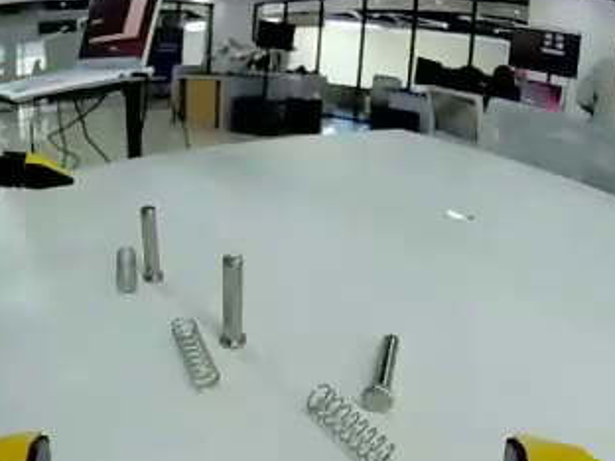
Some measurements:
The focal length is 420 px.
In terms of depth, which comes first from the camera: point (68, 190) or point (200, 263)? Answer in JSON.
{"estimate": "point (200, 263)"}

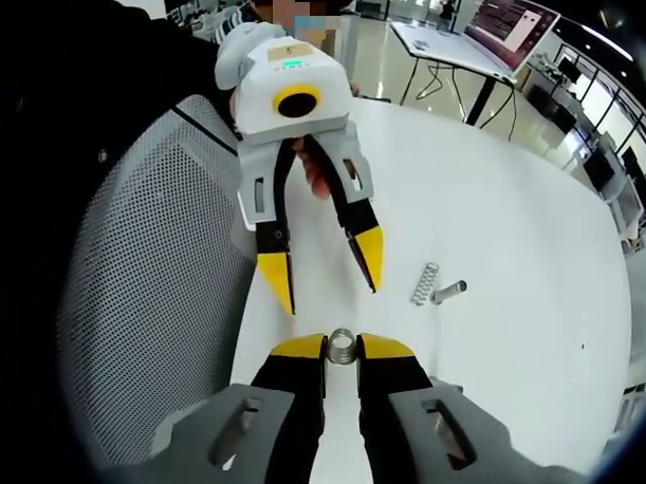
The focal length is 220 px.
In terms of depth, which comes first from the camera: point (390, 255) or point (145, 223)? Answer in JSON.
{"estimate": "point (145, 223)"}

